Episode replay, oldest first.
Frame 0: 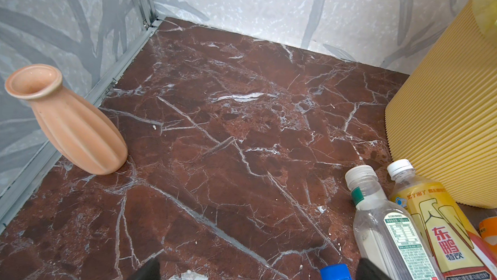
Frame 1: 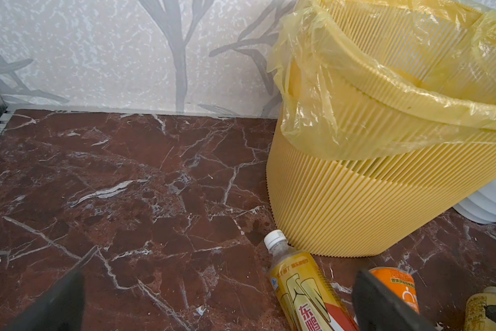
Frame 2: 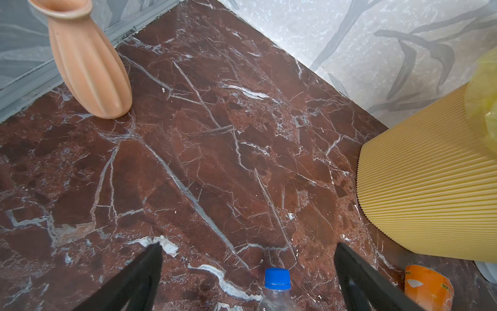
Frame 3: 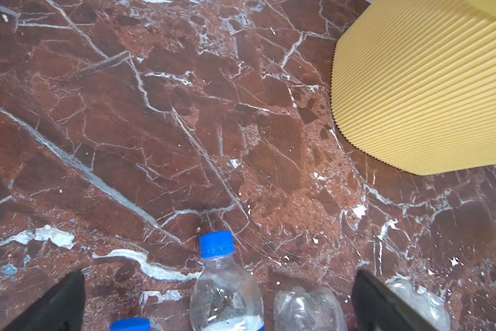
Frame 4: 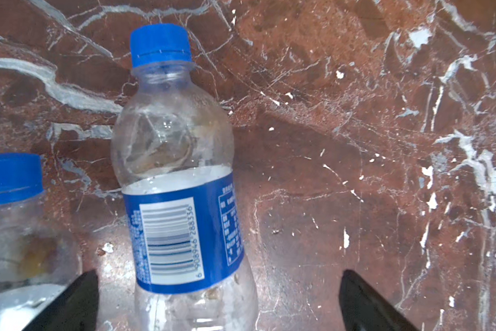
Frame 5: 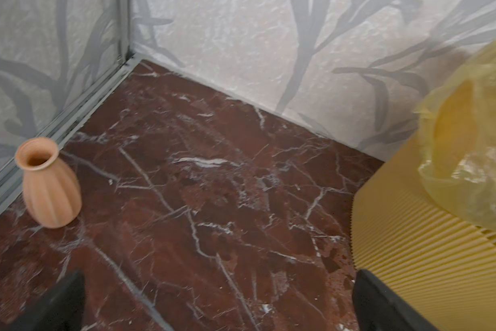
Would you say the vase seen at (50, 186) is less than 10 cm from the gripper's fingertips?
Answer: No
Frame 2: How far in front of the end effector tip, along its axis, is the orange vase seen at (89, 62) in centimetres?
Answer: About 12.3 cm
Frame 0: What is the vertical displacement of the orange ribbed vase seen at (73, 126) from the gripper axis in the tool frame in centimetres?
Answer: 2.6 cm up
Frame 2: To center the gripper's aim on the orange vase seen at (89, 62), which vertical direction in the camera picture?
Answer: Up
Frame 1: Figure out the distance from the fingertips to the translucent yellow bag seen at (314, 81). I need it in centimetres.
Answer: About 20.5 cm
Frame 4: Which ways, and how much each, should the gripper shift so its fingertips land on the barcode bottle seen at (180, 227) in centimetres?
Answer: 1.5 cm to the left / 0.3 cm up / 2.5 cm forward
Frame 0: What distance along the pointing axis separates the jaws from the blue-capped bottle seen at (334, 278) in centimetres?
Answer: About 7.0 cm
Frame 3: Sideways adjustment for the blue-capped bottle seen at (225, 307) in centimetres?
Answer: 0.8 cm to the right
